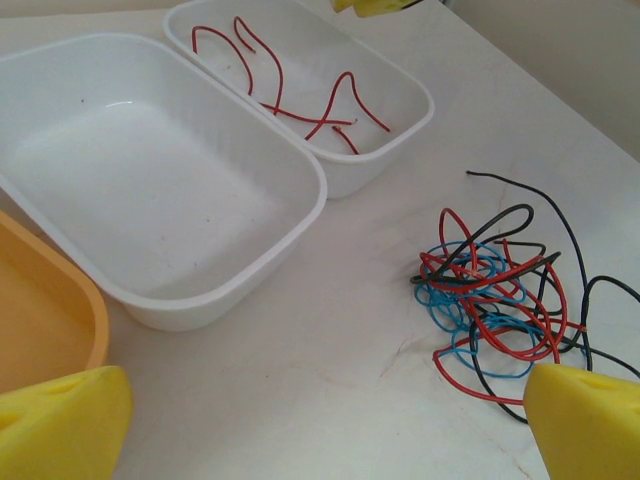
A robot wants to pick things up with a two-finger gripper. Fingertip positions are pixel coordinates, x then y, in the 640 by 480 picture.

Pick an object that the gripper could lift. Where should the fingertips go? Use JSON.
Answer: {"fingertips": [[466, 230], [537, 301]]}

